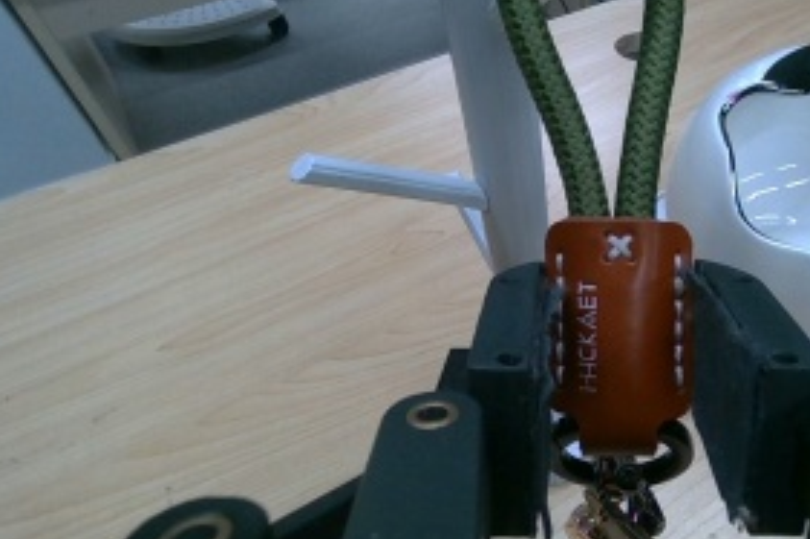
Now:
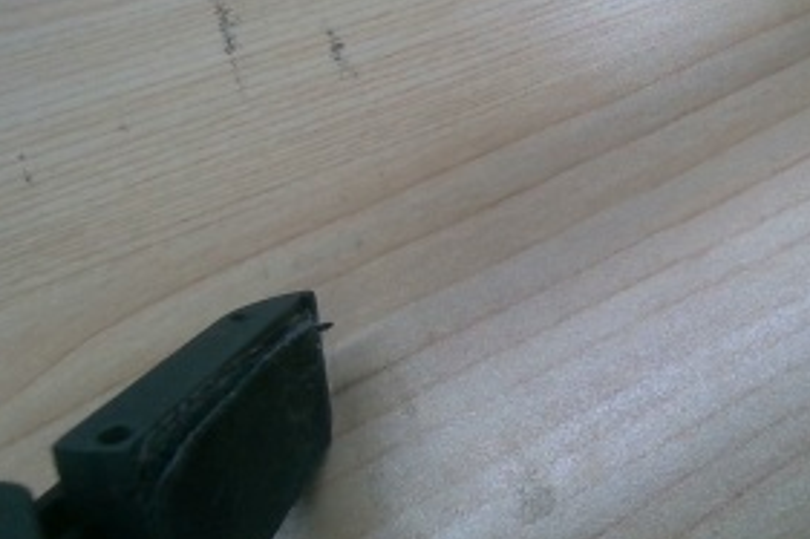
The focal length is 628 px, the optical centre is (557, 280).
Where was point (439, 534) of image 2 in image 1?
out of view
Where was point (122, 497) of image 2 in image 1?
on the gripper
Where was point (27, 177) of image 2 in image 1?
out of view
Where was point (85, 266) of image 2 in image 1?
out of view
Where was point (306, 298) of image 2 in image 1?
on the gripper
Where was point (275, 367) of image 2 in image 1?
on the gripper
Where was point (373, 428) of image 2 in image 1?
out of view
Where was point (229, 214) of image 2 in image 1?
out of view
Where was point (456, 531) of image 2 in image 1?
out of view
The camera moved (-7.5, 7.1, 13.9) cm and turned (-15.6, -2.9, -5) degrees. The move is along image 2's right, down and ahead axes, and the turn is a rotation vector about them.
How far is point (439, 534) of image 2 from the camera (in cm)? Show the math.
In image 1: out of view, so can't triangulate
Depth by eye ≈ 9.1 cm
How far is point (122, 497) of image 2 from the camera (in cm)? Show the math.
In image 1: it moves with the camera, so can't triangulate
Depth by eye ≈ 5.4 cm
